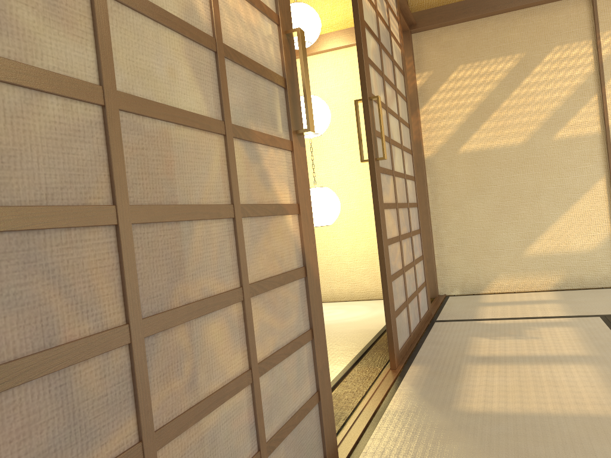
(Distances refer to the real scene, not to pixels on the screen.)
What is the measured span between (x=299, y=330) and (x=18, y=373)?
0.89m

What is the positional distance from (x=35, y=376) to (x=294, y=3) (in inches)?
154

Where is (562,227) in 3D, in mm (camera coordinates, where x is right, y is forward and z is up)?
(2017, 4144, 12)

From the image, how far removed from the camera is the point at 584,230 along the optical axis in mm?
4091

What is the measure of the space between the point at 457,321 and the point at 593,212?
1604 millimetres

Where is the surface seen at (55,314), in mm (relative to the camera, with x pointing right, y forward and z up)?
(-322, 680, -110)

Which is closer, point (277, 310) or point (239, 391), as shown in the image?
point (239, 391)

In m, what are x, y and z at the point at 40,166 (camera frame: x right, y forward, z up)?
(-0.34, 0.68, 0.08)

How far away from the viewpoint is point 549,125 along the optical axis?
13.6 ft

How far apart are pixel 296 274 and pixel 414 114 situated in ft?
10.7

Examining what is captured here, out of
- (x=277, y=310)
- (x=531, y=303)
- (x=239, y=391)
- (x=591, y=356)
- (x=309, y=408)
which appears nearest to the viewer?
(x=239, y=391)

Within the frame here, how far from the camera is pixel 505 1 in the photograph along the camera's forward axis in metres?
4.12

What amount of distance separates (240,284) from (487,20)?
155 inches

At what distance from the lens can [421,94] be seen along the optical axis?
4474 mm

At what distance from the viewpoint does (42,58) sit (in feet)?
2.30

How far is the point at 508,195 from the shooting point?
4.27 metres

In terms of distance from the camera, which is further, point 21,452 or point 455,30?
point 455,30

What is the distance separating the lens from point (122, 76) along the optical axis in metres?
0.85

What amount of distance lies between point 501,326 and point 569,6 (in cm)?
262

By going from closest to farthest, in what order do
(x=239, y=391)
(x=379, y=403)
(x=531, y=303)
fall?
(x=239, y=391) → (x=379, y=403) → (x=531, y=303)

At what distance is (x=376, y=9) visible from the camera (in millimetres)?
2898

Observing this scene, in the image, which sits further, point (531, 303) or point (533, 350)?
point (531, 303)

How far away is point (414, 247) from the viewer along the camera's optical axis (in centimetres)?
336
